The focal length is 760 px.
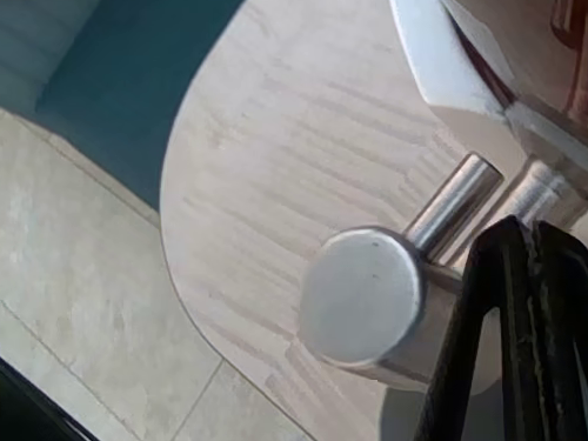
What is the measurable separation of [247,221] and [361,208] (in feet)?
0.270

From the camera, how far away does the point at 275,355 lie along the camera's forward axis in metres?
0.448

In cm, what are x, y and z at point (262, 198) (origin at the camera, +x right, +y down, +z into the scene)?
(-1.7, -1.3, 49.1)

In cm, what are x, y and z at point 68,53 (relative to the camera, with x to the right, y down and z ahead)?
(-31.4, -23.8, 120.3)

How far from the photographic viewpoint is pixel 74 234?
1782 millimetres

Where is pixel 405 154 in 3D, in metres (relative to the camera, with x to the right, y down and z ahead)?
(0.065, -0.038, 0.439)

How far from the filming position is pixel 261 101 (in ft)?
1.690

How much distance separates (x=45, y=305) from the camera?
177.7cm

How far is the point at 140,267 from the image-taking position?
163.9 cm

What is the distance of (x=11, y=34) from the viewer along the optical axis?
116.7 cm

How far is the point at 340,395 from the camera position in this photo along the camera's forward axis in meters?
0.415

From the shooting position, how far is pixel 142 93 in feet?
3.551

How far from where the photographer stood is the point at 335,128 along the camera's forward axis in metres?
0.473
